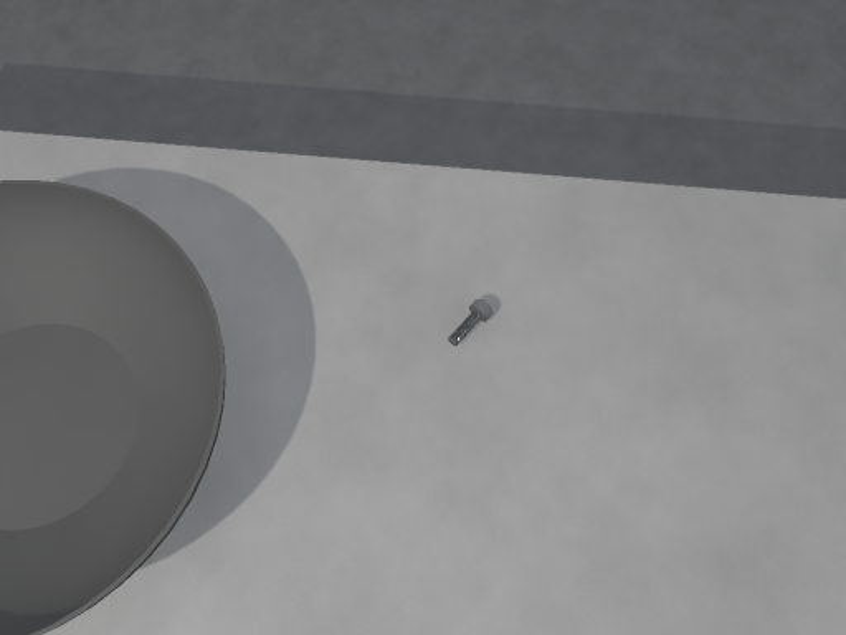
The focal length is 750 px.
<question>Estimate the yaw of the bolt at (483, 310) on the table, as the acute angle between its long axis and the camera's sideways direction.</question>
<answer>49°</answer>
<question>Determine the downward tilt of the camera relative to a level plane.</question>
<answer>68°</answer>
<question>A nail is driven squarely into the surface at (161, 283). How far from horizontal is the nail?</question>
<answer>47°</answer>
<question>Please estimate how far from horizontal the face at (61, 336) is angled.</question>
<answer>0°</answer>
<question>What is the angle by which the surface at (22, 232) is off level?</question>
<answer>44°</answer>
